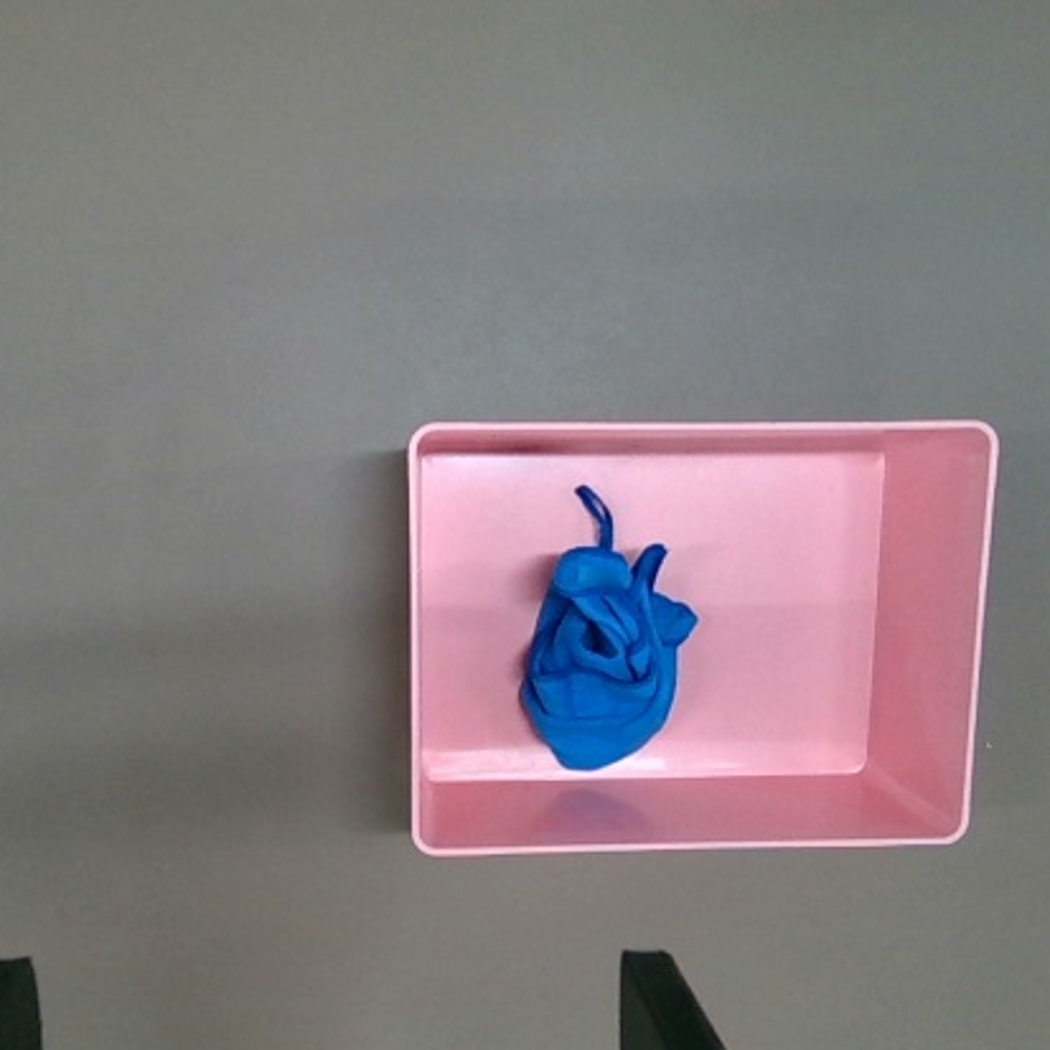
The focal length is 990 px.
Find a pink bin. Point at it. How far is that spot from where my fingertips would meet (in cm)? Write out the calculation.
Where the fingertips would meet: pixel (330, 972), depth ≈ 16.4 cm
Pink bin: pixel (827, 545), depth ≈ 63.7 cm
Forward = object depth − fingertip depth = 63.7 − 16.4 = 47.3 cm
Right of the fingertips ≈ 29.2 cm
Down from the fingertips ≈ -10.4 cm
Straight-line distance = √(forward² + right² + down²) = √(47.3² + 29.2² + (-10.4)²) = 56.6 cm
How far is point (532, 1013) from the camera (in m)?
0.682
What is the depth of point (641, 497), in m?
0.631
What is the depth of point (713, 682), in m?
0.651
